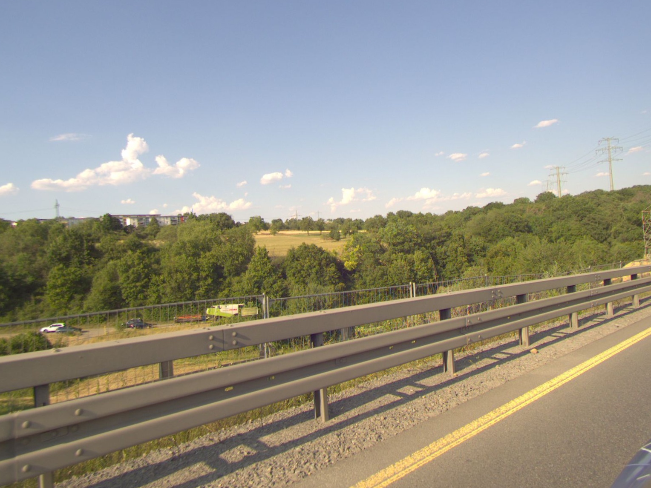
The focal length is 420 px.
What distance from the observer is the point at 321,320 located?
57793mm

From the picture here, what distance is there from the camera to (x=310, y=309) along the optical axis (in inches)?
2227

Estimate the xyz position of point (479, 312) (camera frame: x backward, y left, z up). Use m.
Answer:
(-9.52, -3.41, -1.46)

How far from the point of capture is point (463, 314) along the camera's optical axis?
964 centimetres

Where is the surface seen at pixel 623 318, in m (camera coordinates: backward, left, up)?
(-8.22, -5.66, -1.36)

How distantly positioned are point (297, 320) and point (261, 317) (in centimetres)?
488

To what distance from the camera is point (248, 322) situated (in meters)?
56.9

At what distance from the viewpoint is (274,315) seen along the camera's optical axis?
59863 mm

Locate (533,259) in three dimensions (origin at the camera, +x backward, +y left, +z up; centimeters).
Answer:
(-7662, -3702, -263)

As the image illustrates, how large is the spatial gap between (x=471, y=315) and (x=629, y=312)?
10.1 feet

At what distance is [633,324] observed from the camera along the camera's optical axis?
7533 mm

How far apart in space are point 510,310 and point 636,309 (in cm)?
282

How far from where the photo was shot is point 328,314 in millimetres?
57487

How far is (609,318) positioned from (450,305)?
201ft

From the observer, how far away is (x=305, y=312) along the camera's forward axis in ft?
187

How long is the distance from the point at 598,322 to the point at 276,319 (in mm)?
54486

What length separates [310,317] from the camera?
56.6 meters
